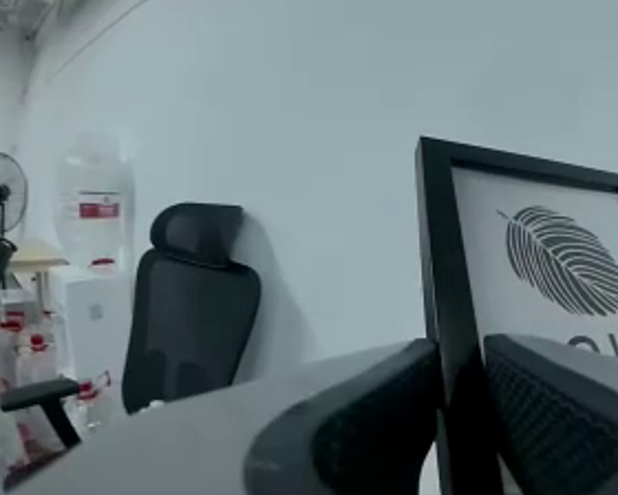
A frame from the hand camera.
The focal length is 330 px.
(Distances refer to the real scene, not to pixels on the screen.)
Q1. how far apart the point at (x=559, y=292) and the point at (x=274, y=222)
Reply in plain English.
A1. approx 33.9 inches

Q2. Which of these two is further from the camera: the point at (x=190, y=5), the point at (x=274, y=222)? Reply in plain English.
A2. The point at (x=190, y=5), I'd say.

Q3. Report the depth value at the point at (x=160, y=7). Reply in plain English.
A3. It's about 57.4 inches away.

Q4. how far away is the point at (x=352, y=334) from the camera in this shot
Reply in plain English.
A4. It's about 32.4 inches away.

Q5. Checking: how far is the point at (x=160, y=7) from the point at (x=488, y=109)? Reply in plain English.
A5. About 66.4 inches, straight-line.

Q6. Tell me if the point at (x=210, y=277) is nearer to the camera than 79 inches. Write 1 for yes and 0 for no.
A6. 1

